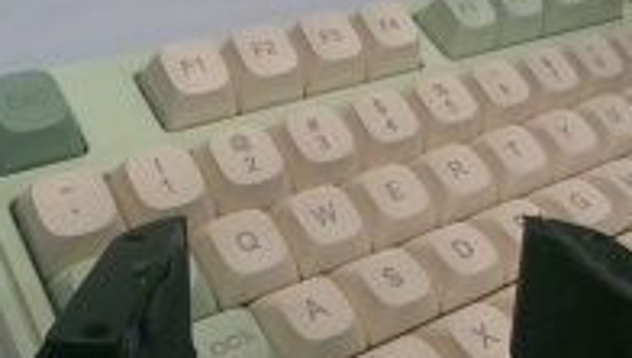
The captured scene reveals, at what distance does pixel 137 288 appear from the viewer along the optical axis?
0.254 feet

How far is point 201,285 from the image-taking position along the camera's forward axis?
0.13 meters

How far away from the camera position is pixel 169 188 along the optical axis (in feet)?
0.46

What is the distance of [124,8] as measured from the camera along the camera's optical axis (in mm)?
237

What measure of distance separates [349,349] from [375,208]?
0.04 meters

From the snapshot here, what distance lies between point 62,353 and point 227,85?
0.10 metres

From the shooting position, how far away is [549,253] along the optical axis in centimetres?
9.2

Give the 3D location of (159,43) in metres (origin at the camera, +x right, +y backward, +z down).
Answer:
(-0.050, -0.229, -0.043)

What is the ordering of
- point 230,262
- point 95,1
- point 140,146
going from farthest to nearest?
1. point 95,1
2. point 140,146
3. point 230,262

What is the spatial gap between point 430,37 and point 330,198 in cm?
7.6

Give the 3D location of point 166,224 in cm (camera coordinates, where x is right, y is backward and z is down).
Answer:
(-2.0, -9.4, 0.6)

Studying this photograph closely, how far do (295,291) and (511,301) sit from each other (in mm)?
47

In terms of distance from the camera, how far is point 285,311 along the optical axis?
129mm

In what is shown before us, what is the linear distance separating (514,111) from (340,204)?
62 millimetres

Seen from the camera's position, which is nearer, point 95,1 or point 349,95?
point 349,95

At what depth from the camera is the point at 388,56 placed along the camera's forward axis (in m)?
0.19

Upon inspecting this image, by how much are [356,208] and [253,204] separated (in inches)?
0.91

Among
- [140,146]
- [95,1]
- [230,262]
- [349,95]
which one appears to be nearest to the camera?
[230,262]

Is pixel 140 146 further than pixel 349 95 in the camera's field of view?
No

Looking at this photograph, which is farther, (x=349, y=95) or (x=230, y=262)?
(x=349, y=95)

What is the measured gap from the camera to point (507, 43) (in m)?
0.21

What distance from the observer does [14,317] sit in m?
0.12

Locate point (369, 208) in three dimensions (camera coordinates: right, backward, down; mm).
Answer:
(11, -153, 7)
